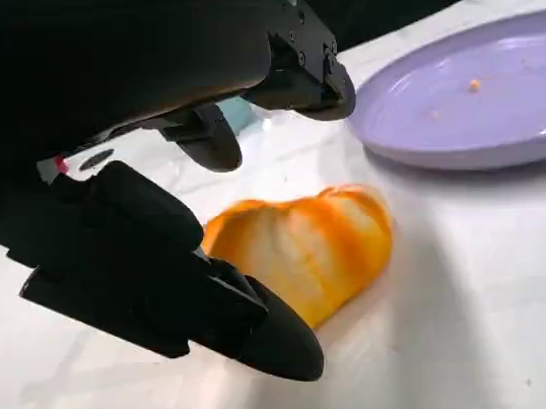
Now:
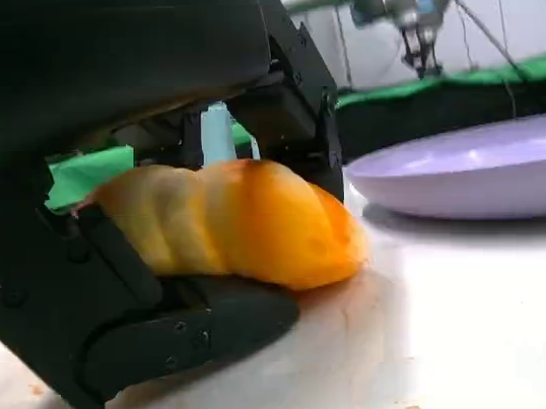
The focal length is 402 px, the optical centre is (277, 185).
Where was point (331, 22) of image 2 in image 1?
out of view
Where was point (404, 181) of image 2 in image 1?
[387, 151]
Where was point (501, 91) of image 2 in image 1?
out of view
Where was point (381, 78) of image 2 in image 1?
out of view
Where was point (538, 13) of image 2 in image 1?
out of view
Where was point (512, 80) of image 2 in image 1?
out of view
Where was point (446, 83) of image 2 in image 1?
out of view
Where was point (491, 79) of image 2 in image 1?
out of view
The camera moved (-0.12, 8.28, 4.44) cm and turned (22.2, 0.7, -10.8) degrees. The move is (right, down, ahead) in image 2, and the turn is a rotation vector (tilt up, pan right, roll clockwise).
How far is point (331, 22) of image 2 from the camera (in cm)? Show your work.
Match in image 1: out of view, so can't triangulate
Estimated depth ≈ 151.4 cm
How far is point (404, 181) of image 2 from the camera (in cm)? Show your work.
Match in image 1: (387, 151)
Lens distortion: small
Corrected for the turn = (387, 151) rotated by (-22.2, -0.7, 10.8) degrees = (377, 332)
Disparity in y = 332 - 181 = 151 px
Pixels from centre = 332 - 185 = 147 px
Depth = (focal length · move down - pixels from centre · move ahead) / disparity = (402 · 8.28 - 147 · 4.44) / 151 = (3328.56 - 652.68) / 151 = 2675.88 / 151 = 17.7 cm
